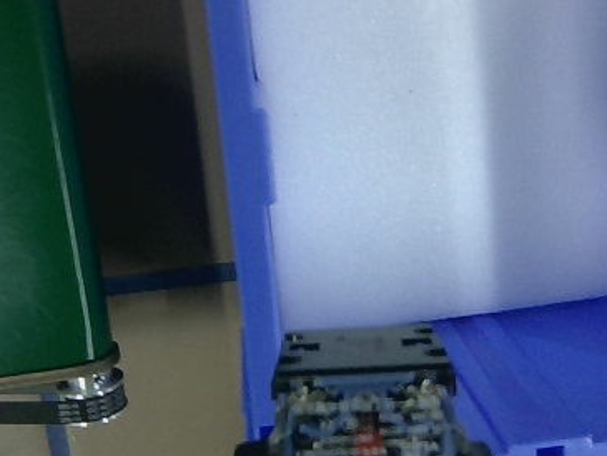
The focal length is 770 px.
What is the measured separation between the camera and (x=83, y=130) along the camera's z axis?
363 mm

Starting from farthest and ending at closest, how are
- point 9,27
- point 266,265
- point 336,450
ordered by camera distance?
point 9,27
point 266,265
point 336,450

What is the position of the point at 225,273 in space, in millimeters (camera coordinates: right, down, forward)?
(-39, 23, 386)

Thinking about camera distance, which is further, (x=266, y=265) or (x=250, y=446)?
(x=266, y=265)

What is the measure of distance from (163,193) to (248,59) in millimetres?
157

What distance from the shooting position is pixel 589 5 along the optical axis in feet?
1.108

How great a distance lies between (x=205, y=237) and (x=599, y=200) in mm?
188

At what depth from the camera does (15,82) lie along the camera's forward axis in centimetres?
28.9

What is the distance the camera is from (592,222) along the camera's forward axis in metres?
0.364

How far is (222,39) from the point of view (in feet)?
0.741

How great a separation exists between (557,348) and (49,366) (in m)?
0.215

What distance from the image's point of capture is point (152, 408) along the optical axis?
0.403m

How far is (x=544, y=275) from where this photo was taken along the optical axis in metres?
0.368

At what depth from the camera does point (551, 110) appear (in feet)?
1.143

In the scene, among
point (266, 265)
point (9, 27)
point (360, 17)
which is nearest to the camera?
point (266, 265)

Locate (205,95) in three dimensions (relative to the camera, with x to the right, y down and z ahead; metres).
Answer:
(-0.046, -0.062, 0.364)

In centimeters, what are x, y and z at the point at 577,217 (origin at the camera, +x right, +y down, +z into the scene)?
(12.9, -0.5, 36.2)

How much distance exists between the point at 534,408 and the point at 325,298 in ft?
0.349

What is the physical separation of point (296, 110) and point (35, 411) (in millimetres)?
169

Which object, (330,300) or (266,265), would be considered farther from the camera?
(330,300)

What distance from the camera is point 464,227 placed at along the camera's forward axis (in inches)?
14.10

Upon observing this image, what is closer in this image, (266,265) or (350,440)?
(350,440)

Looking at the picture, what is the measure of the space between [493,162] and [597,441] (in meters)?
0.132
